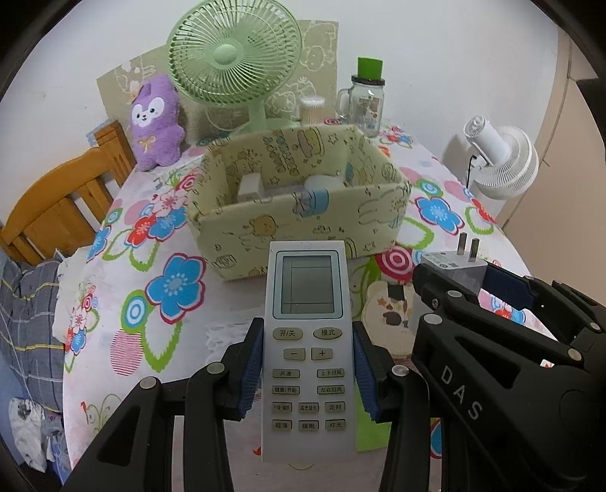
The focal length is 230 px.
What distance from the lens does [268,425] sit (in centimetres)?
8.2

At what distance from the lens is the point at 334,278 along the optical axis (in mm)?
121

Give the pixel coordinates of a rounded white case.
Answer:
(322, 184)

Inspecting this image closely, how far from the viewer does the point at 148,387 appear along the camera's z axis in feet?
0.19

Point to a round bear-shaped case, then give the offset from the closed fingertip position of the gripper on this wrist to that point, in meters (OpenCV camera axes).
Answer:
[390, 318], offset (0.080, 0.016, 0.075)

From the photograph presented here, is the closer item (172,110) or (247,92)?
(247,92)

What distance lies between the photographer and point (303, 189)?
31.7 centimetres

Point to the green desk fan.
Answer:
[235,64]

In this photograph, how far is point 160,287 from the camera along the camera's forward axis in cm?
24.0

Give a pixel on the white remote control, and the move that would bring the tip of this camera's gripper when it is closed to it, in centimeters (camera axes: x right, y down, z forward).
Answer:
(308, 341), offset (0.1, 0.1, -2.7)

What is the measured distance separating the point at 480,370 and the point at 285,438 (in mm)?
80

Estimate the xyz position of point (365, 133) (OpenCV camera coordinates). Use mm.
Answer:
(130, -286, 438)

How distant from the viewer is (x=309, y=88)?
1.484ft

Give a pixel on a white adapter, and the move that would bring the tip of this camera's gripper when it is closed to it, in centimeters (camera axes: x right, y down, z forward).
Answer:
(250, 187), offset (-6.7, -12.8, 13.5)

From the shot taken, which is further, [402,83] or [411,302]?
[402,83]

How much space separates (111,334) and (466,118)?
106.4 centimetres

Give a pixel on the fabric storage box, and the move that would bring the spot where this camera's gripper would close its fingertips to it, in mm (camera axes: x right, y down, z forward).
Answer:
[299,201], offset (-4, -82, 38)

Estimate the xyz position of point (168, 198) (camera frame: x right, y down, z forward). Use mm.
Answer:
(-240, -115, 343)

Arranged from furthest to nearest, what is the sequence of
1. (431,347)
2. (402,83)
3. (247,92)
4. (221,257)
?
(402,83)
(247,92)
(221,257)
(431,347)

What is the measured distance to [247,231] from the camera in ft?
0.59

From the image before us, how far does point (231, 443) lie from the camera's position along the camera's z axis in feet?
0.49

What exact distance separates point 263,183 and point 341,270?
229 millimetres

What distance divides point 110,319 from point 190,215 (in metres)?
0.20
